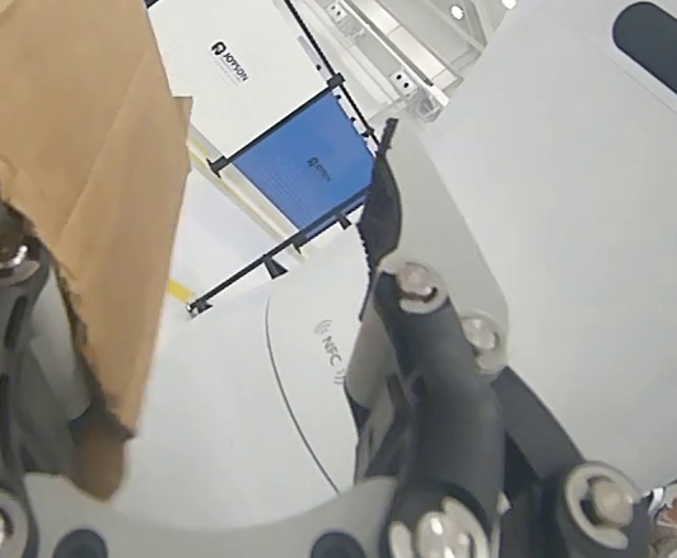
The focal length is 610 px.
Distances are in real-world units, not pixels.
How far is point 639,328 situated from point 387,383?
229 millimetres

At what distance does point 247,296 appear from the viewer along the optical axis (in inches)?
17.86

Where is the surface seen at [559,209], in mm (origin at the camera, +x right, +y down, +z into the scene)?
(103, -34, 310)

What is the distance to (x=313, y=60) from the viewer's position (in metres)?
3.657

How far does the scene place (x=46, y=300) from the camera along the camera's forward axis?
0.289 feet

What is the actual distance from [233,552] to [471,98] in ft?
1.104

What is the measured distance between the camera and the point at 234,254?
332.4 cm

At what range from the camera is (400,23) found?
239.07 inches

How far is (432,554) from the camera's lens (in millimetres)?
65

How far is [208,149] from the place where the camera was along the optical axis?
3.799m

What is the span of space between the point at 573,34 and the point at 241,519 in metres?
0.315

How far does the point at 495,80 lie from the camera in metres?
0.344

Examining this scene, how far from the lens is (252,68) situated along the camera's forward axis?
3512mm

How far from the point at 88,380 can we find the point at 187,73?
357.7 cm

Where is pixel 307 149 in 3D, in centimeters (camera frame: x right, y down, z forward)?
(-19.3, -84.8, 404.7)

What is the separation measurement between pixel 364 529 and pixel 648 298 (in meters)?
0.251

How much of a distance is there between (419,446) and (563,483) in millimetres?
17

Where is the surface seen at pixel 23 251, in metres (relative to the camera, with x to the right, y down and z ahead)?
(-0.048, -0.003, 0.089)
